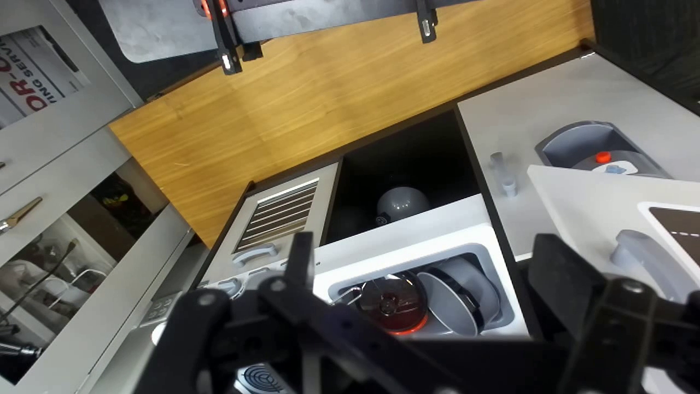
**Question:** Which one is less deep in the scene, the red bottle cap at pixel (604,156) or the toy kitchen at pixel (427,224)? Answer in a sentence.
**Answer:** It looks like the red bottle cap is nearer.

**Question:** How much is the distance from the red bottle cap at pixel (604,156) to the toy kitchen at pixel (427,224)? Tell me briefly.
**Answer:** 24.9 centimetres or so.

